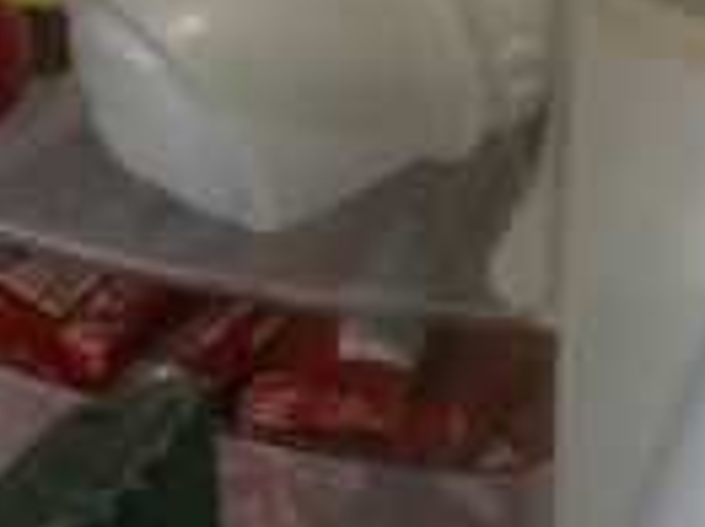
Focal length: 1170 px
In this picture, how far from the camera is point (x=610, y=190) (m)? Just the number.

0.140

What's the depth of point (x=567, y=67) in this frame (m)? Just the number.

0.119

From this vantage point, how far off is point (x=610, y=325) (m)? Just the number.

0.160

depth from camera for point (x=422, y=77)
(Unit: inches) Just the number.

5.0

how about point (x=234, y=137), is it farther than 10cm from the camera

yes

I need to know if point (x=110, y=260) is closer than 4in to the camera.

no

